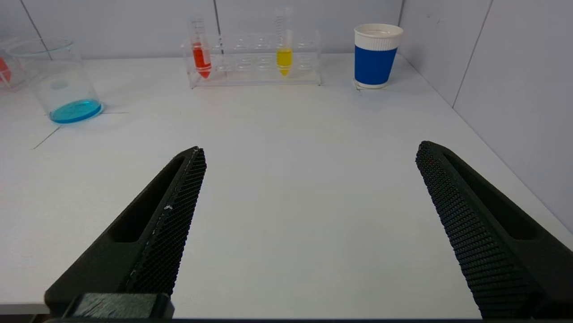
Operator: If a person described the test tube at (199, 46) as being to the left of the blue paper cup here, did they get it right?
Robot: yes
Operator: If the blue paper cup is nudged a bit to the right in the camera view, does the horizontal gap between it and the test tube shrink?
Robot: no
